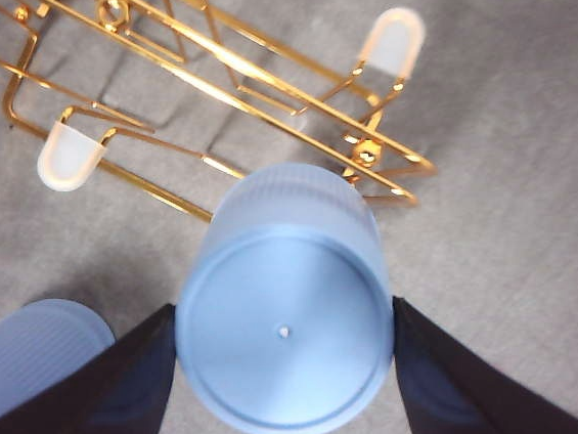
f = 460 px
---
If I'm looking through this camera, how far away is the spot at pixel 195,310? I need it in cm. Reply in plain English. In this image, the depth of the spot at pixel 195,310 is roughly 11.3 cm.
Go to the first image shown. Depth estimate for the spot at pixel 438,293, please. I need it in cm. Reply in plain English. The distance between the lens and the spot at pixel 438,293 is 32.7 cm.
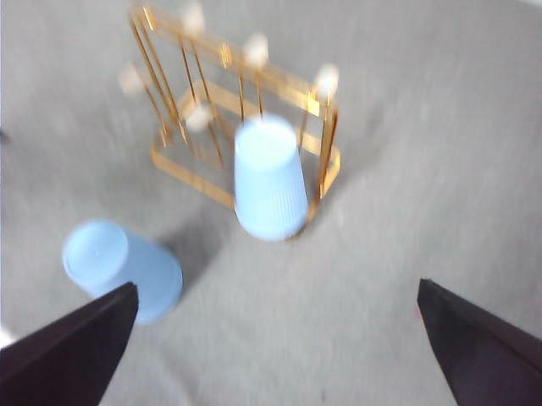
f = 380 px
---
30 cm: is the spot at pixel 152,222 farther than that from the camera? Yep
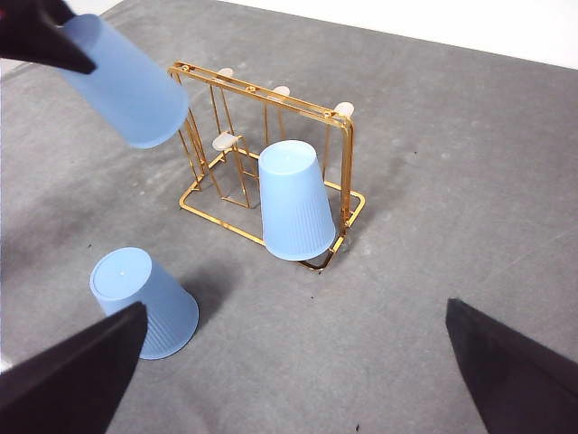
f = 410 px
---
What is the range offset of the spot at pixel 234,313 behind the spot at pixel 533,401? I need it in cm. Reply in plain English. From the camera, the spot at pixel 234,313 is more distant than the spot at pixel 533,401 by 36.9 cm.
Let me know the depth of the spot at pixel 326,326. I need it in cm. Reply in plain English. In camera coordinates, the spot at pixel 326,326 has a depth of 43.3 cm.
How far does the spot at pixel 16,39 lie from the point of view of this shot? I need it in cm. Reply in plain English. Along the camera's viewing axis, the spot at pixel 16,39 is 22.7 cm out.
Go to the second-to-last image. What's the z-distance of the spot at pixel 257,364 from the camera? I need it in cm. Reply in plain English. In camera coordinates, the spot at pixel 257,364 has a depth of 40.7 cm.
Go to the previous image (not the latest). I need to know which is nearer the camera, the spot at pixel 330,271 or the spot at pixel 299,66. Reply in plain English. Comparing how far the spot at pixel 330,271 and the spot at pixel 299,66 are from the camera, the nearer is the spot at pixel 330,271.
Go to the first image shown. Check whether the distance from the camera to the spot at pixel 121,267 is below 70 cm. Yep
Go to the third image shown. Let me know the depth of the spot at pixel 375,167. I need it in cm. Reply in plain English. In camera coordinates, the spot at pixel 375,167 has a depth of 57.1 cm.
